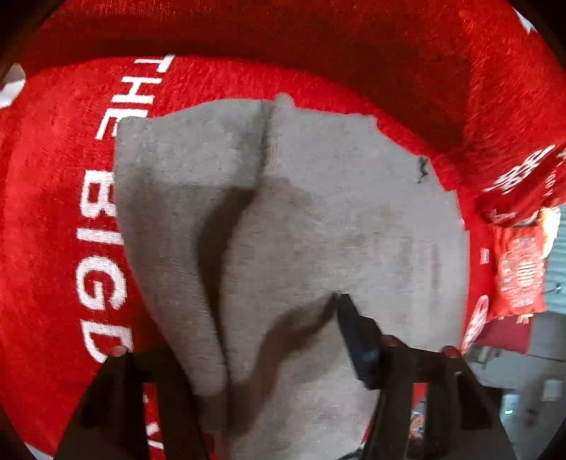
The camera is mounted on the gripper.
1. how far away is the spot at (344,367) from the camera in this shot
5.0 inches
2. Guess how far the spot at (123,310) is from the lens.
3.6 inches
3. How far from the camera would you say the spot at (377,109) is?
7.3 inches
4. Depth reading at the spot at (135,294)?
3.8 inches
